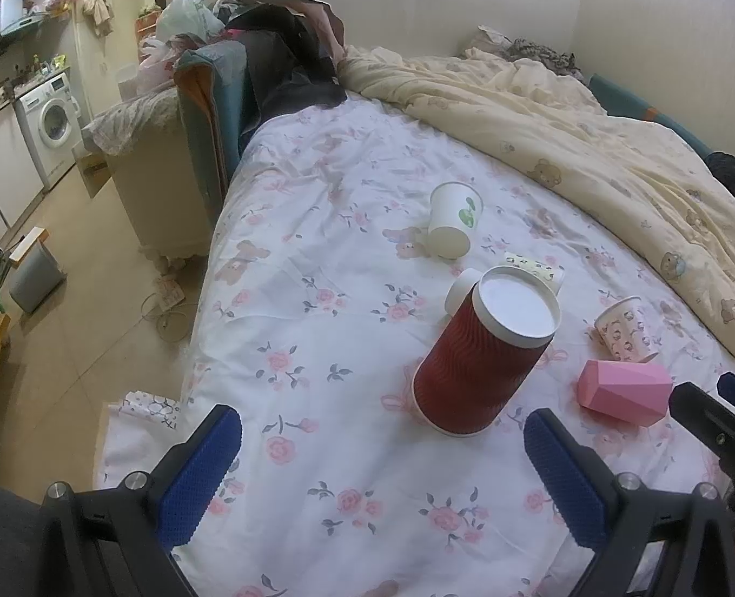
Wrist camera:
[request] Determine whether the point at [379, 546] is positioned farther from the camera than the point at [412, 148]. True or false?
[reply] false
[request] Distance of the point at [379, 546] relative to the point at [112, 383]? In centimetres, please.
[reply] 89.6 centimetres
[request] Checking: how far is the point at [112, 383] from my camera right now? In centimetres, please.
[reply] 70.6 centimetres
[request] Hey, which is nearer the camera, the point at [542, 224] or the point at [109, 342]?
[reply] the point at [542, 224]
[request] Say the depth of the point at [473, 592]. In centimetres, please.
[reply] 15.3 centimetres
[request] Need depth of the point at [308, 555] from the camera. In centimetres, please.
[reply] 16.7 centimetres
